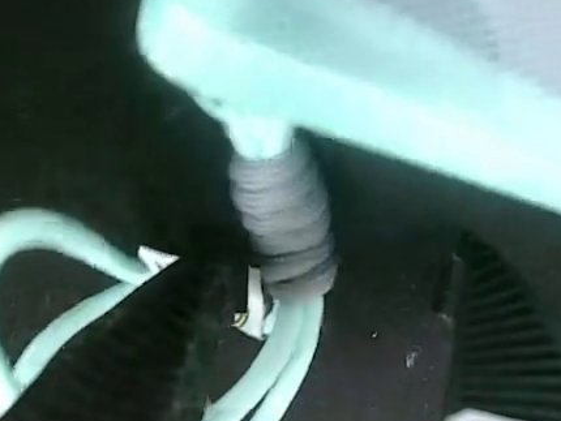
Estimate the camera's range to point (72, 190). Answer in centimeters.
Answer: 13.5 cm.
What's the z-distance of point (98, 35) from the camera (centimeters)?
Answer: 10.5 cm.
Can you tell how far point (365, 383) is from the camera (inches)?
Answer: 6.9 in.
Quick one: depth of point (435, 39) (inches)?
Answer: 3.8 in.
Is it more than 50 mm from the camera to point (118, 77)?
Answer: Yes.
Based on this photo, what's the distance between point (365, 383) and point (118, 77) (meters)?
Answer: 0.113 m.
